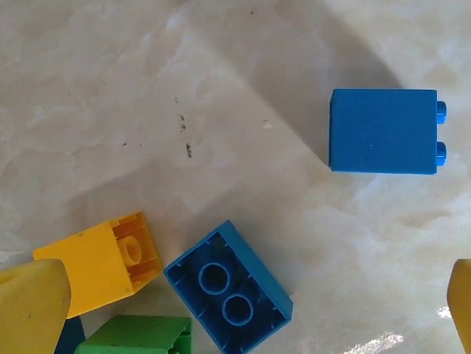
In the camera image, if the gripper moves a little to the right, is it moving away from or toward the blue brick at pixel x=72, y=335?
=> away from
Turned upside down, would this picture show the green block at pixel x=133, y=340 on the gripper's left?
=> no
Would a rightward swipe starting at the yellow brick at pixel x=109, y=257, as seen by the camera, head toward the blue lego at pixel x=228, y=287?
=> yes
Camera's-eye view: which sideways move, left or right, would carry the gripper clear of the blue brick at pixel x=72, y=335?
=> right
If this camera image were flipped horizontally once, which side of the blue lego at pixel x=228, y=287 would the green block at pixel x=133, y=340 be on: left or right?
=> right
